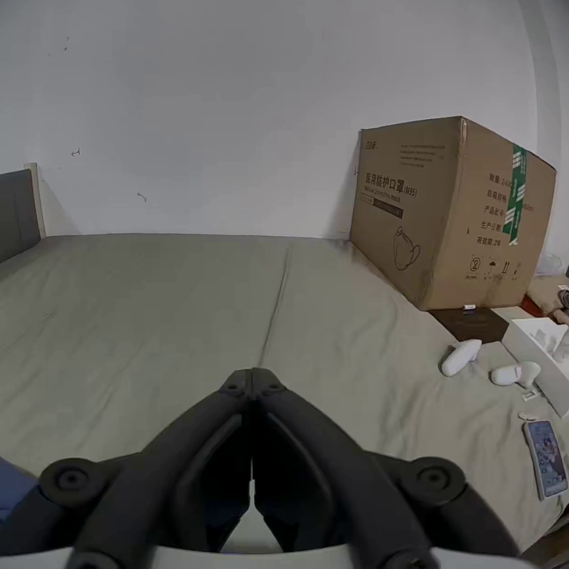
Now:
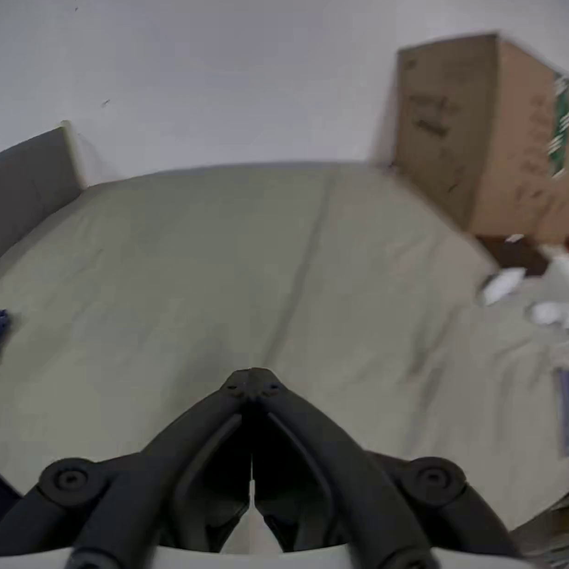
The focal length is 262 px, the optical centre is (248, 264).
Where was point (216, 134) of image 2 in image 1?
[179, 202]
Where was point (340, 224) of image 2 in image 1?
[299, 305]
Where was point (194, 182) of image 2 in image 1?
[152, 250]
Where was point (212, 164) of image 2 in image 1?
[171, 232]
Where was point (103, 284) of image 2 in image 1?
[53, 351]
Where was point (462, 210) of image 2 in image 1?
[417, 287]
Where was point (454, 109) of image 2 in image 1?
[413, 189]
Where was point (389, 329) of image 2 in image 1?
[353, 411]
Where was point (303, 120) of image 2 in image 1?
[265, 196]
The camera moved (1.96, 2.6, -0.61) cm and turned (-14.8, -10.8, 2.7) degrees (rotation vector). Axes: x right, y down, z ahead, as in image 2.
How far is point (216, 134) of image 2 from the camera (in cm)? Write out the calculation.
Same point in image 1: (179, 202)
Lens distortion: too large to triangulate
Estimated depth ≈ 102.1 cm
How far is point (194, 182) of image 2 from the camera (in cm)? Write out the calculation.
Same point in image 1: (152, 250)
Lens distortion: small
With the camera's turn undone = (152, 250) rotated by (14.8, 10.8, -2.7) degrees = (200, 185)
Disparity in x = 200 - 194 = 6 px, too small to triangulate
Estimated depth ≈ 93.6 cm
